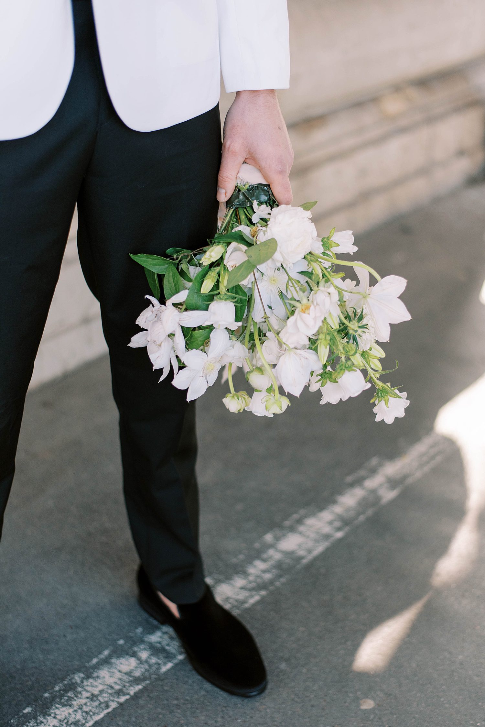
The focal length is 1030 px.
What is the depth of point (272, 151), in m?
1.192
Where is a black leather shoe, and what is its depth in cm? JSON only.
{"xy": [211, 640], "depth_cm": 141.7}
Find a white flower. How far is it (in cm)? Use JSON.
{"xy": [166, 326], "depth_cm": 112.0}
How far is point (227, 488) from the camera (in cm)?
181.3
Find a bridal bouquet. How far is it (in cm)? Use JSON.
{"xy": [271, 311], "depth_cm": 114.7}
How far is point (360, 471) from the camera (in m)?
1.866
